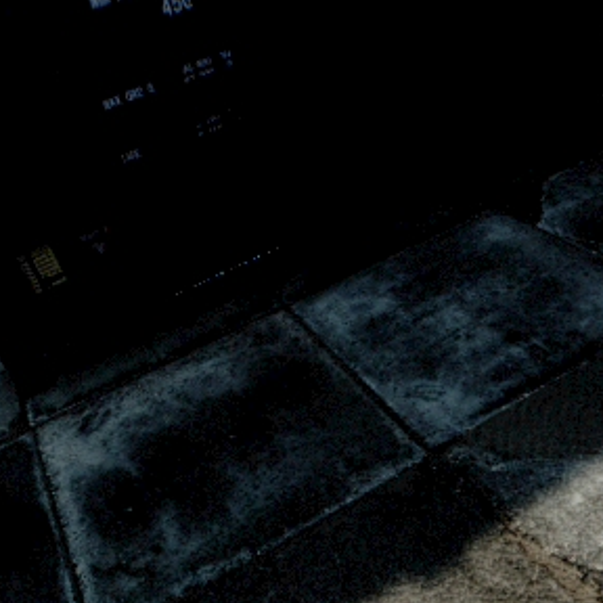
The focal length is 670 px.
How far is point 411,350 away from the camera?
14.8 feet

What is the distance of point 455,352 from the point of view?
4.40 metres

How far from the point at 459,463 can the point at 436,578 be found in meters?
0.72

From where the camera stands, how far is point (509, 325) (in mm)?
4501

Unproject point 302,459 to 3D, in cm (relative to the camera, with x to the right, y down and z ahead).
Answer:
(0, 96, 391)

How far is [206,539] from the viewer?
141 inches

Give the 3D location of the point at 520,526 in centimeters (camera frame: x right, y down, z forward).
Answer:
(109, 114, 326)

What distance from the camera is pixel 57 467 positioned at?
14.0 feet

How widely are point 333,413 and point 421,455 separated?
0.66 m

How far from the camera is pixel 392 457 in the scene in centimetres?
378

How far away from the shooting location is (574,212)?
17.8ft

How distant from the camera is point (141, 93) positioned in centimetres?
447

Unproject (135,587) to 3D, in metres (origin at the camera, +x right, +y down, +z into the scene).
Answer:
(-0.89, 1.53, 3.41)

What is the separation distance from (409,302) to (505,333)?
0.77 meters

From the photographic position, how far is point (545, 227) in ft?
17.6
